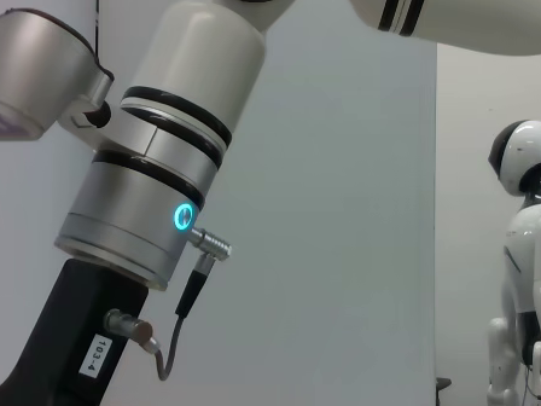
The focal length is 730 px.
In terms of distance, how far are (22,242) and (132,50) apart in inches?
10.79

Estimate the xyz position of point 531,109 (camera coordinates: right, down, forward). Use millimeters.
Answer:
(901, -323, 2579)

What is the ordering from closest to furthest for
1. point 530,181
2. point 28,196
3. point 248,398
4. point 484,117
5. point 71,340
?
point 71,340 → point 28,196 → point 248,398 → point 530,181 → point 484,117

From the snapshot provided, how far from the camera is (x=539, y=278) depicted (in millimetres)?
1799

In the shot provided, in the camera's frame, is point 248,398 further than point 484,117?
No

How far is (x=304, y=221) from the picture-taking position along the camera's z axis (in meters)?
0.809

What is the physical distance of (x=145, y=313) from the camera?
84.9 cm

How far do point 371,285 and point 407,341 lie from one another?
6.9 centimetres

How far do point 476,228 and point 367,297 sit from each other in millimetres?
1896

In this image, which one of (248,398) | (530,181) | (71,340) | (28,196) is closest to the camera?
(71,340)

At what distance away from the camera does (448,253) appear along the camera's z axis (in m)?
2.605

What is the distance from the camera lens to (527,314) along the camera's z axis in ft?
6.406

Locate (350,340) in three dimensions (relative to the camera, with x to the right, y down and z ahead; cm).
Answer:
(8.7, 14.9, 79.6)

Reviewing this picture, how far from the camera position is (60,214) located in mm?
794

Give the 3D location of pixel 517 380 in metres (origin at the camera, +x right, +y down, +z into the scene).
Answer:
(0.733, 0.527, 2.212)

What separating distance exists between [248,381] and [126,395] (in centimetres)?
14.8

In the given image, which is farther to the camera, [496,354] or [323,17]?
[496,354]

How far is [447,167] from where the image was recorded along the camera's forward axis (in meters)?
2.640

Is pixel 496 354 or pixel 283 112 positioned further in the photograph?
pixel 496 354

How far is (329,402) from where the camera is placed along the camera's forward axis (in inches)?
31.42

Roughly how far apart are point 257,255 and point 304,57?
22.5cm

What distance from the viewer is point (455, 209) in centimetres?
261.5

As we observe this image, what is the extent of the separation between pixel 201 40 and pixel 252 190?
1.296 ft
